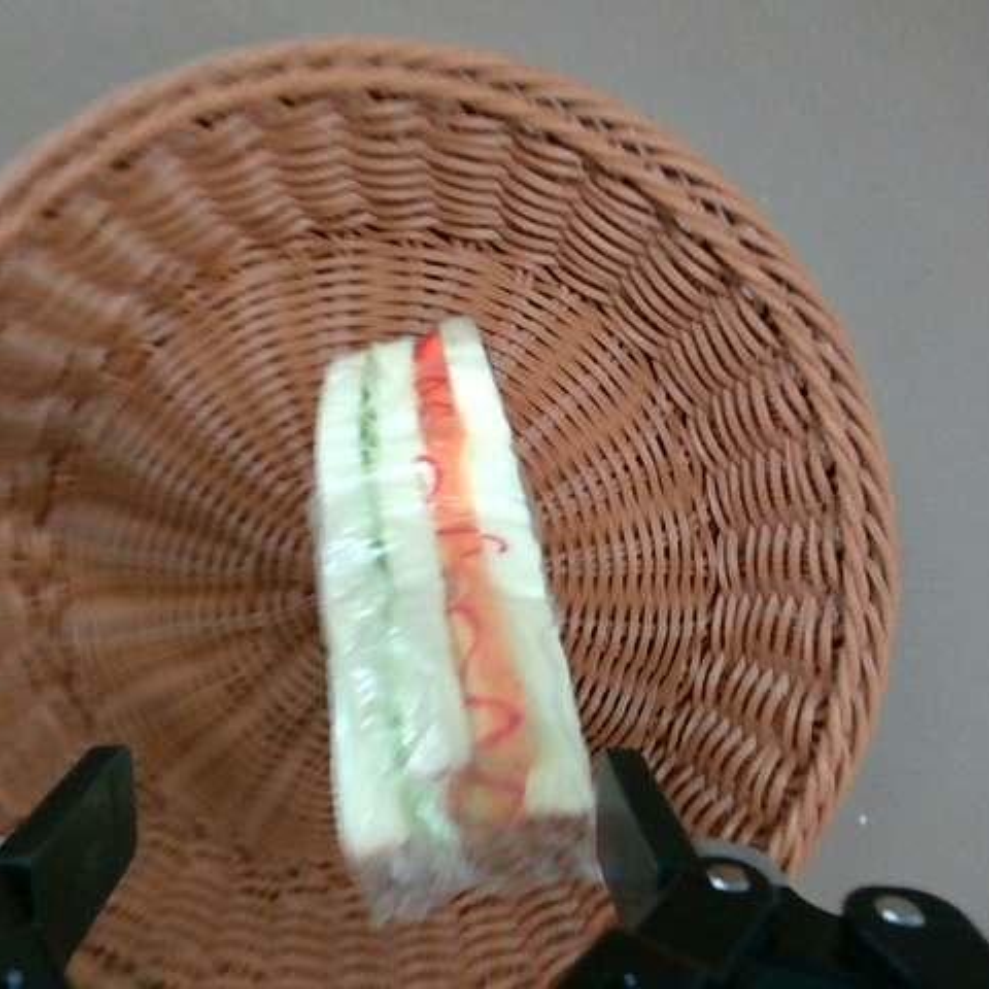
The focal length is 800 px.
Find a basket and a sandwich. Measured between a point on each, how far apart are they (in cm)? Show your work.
Basket: pixel (79, 413), depth ≈ 25.2 cm
Sandwich: pixel (431, 641), depth ≈ 16.5 cm
Offset in the image plane ≈ 12.5 cm
Depth offset = 25.2 - 16.5 = 8.7 cm
Straight-line distance = √(offset in the image plane² + depth offset²) = √(12.5² + 8.7²) = 15.2 cm
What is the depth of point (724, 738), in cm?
24.6
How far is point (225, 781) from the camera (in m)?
0.269
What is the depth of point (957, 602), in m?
0.272
